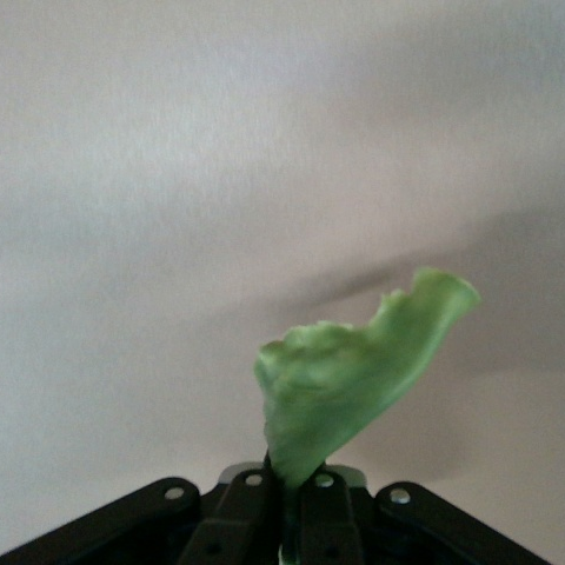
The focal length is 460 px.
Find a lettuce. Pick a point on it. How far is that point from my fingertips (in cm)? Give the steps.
Where the fingertips would meet: pixel (299, 460), depth ≈ 16.4 cm
Lettuce: pixel (341, 384), depth ≈ 12.0 cm
Ahead = object depth - fingertip depth = 12.0 - 16.4 = -4.4 cm
Right of the fingertips ≈ 1.4 cm
Down from the fingertips ≈ -3.7 cm
Straight-line distance = √(ahead² + right² + down²) = √((-4.4)² + 1.4² + (-3.7)²) = 5.9 cm
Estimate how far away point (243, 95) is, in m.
0.16
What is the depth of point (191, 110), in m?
0.17
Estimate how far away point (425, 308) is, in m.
0.12
